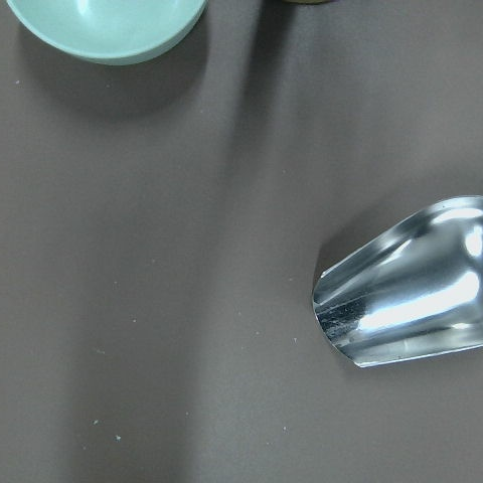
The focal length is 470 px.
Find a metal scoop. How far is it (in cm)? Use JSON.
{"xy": [431, 283], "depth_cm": 30.9}
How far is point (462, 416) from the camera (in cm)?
33.3
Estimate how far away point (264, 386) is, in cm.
33.2
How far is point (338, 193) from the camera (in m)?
0.333
